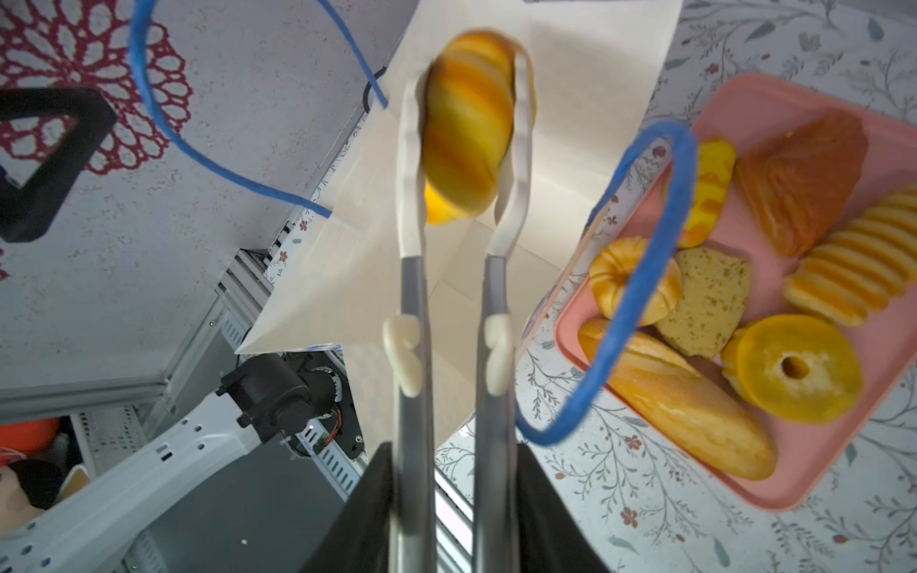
Question: How far off is the long loaf at (689, 412) from whoever took this picture? Reply in plain English.
Answer: It's 30.7 cm away.

Question: Sideways adjustment for the brown croissant at (804, 178)? Reply in plain English.
Answer: 34.5 cm right or so.

Question: if the hand moves 10 cm straight ahead, does it still fall short of the speckled slice at (705, 302)
(Y/N)
Answer: Y.

Question: In gripper-forward terms, how far away is the brown croissant at (804, 178) from the tips? Reply in plain English.
Answer: Still 25.6 cm.

Question: Sideways move to line up with the long loaf at (689, 412), please. Reply in plain English.
Answer: Best guess: 22.7 cm right.

Question: Tool frame: the brown croissant at (804, 178)'s up/down offset from the tool axis? Reply in plain English.
Answer: 2.9 cm up relative to the gripper axis.

